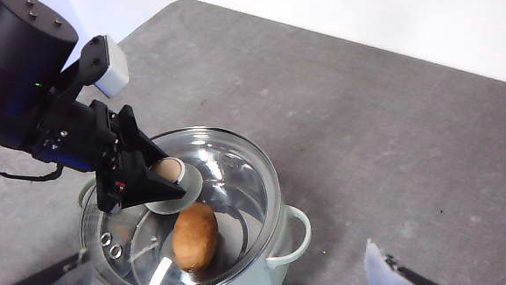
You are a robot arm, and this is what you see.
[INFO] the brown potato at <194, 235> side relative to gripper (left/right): left
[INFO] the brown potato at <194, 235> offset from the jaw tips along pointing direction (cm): 30.2
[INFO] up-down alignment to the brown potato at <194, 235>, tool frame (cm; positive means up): -15.5
